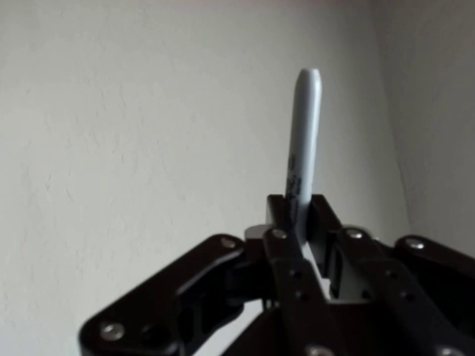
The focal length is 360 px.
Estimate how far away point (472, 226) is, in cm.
58.6
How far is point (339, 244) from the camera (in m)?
0.122
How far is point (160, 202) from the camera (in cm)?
42.2
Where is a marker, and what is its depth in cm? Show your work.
Position in the image: (305, 128)
Edges: (289, 155), (315, 157)
Size in the image = √((315 − 289)² + (157 − 155)²) = 26 px
Physical size ≈ 1.1 cm
Depth = focal length × physical size / size in the image = 360 × 1.1 / 26 = 15.2 cm
